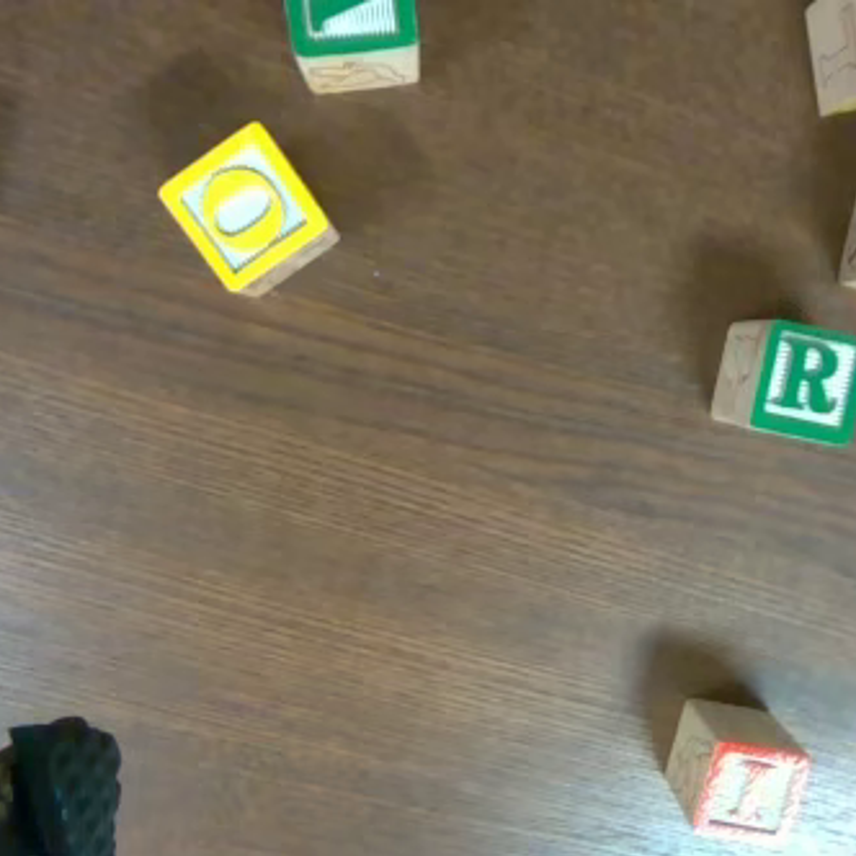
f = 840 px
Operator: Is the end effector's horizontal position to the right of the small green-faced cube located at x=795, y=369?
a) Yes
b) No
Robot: b
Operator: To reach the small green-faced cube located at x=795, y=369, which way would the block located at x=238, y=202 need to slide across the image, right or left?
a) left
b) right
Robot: b
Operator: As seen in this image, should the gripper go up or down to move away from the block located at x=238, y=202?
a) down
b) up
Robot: a
